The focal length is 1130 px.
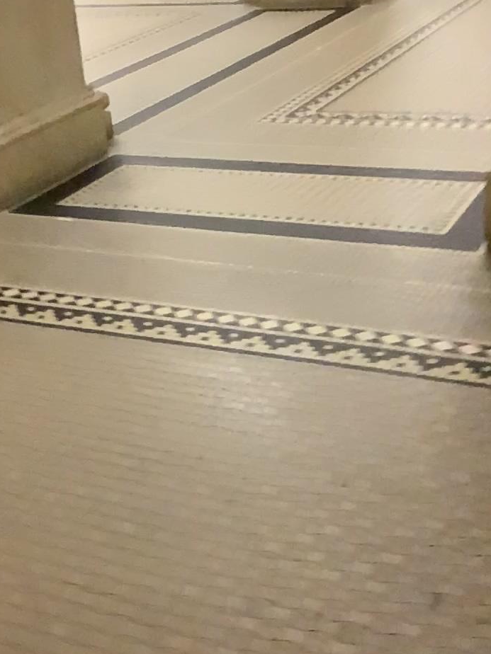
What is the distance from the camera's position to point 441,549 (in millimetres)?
1936

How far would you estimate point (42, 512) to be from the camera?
2130 mm

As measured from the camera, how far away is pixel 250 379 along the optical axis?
8.35ft

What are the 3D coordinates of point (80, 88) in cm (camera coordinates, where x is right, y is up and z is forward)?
(-63, 91, 424)

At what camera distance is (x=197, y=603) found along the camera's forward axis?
1851 mm

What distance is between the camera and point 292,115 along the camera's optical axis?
15.2 feet

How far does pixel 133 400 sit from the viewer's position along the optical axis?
2507 millimetres

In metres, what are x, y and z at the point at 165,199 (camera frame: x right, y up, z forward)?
(-0.27, 0.43, 3.79)

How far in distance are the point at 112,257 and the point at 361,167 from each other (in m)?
1.06

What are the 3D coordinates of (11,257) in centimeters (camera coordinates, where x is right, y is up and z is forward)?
(-71, 21, 340)

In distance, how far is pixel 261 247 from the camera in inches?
130

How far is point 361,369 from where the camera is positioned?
8.32 ft

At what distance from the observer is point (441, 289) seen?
2905 millimetres
